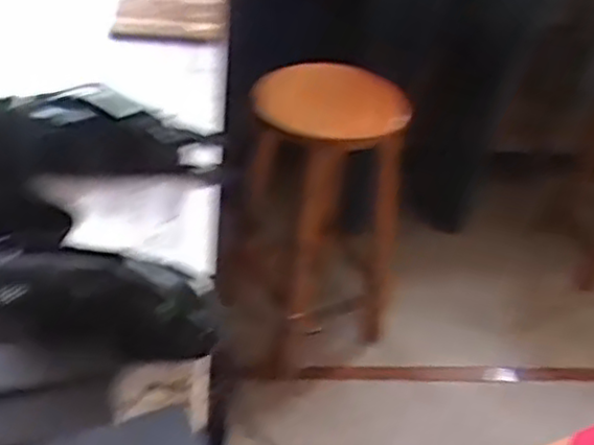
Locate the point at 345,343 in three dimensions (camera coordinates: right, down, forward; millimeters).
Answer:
(111, 276, 1717)

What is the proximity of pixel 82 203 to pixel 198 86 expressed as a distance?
39.5 centimetres

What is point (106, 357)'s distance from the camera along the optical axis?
702mm

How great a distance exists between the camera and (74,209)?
0.862 meters

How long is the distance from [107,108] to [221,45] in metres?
0.363

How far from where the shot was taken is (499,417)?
1.732 metres

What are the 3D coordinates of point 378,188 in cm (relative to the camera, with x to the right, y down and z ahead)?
(17.7, -7.4, 163.5)

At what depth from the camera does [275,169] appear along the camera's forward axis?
156.3 cm

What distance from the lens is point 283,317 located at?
1595 millimetres

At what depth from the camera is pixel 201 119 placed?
121.5 cm

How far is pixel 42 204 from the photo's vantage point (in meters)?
0.864

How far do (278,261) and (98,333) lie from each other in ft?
3.891

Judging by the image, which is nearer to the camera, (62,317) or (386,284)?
(62,317)

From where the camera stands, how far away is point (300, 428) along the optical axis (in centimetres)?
170.2

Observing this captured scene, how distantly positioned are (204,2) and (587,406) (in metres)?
1.239

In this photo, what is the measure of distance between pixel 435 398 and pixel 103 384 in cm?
117.8

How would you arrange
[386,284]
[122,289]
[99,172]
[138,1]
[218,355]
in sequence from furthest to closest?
[386,284] > [218,355] > [138,1] > [99,172] > [122,289]

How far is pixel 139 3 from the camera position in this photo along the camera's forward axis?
4.216ft

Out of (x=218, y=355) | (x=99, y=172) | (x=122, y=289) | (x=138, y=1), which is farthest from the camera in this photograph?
(x=218, y=355)

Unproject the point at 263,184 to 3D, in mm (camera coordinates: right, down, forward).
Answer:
(-73, -82, 1622)

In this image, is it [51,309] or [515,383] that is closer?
[51,309]

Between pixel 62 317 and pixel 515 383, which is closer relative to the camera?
pixel 62 317

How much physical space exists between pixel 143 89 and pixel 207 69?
17.2 centimetres
